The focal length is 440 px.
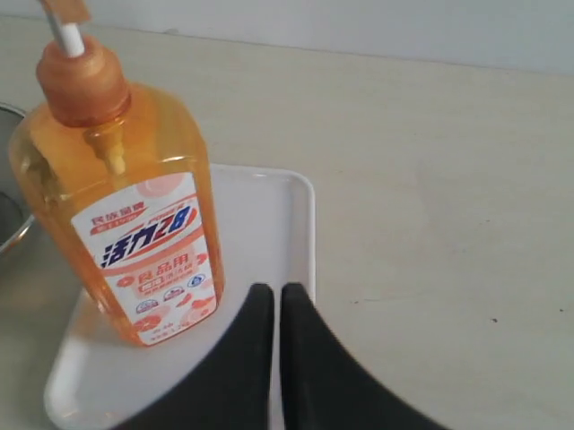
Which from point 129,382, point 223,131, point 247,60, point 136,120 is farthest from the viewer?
point 247,60

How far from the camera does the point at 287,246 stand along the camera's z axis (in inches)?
17.15

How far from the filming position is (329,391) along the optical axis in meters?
0.07

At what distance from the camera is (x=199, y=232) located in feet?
0.91

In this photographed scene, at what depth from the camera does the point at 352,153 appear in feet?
1.74

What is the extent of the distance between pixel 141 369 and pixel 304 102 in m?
0.38

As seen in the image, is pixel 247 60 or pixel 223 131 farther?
pixel 247 60

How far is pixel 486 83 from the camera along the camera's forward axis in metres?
0.64

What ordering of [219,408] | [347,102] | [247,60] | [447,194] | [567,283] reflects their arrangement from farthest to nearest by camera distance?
[247,60]
[347,102]
[447,194]
[567,283]
[219,408]

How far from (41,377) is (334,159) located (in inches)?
14.02

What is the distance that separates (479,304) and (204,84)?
1.409 feet

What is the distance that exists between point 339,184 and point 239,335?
1.363 feet

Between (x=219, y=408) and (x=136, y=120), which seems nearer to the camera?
(x=219, y=408)

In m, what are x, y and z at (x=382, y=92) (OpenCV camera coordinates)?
(0.134, -0.144, 0.612)

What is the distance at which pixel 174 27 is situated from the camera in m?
0.67

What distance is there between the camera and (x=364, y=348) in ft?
1.23

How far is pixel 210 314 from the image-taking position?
0.38 meters

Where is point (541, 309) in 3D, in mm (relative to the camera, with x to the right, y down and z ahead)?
(233, 103, 407)

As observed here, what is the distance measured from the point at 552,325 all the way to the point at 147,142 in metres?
0.38

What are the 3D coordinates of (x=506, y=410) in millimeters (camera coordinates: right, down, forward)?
(172, 167, 347)

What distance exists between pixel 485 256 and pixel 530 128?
23.2 centimetres

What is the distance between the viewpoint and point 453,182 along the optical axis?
507 mm
